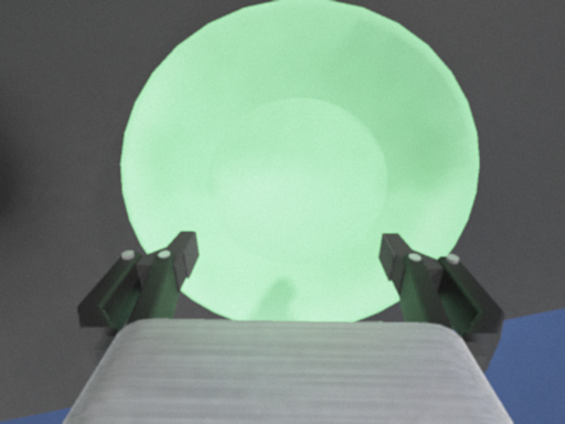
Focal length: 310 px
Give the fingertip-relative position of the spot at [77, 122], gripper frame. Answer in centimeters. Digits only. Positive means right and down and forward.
[-11.6, -5.0, 4.2]
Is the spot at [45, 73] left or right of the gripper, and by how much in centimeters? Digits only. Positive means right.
-12.5
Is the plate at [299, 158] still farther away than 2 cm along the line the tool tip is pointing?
Yes
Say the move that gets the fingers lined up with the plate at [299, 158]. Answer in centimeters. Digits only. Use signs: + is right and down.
[0.6, -3.1]
